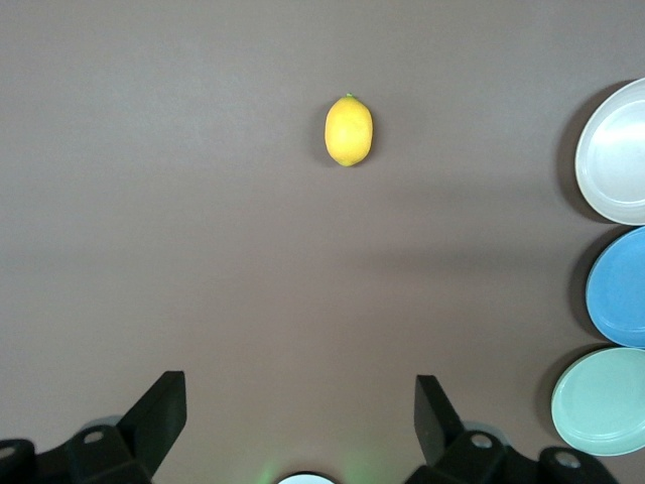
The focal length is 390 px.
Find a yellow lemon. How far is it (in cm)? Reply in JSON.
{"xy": [348, 126], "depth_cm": 49.3}
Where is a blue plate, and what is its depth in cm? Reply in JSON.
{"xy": [617, 277], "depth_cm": 58.3}
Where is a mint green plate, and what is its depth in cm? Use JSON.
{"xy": [599, 395], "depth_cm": 63.4}
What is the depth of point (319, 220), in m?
0.580
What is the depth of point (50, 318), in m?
0.630
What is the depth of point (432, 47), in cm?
51.8
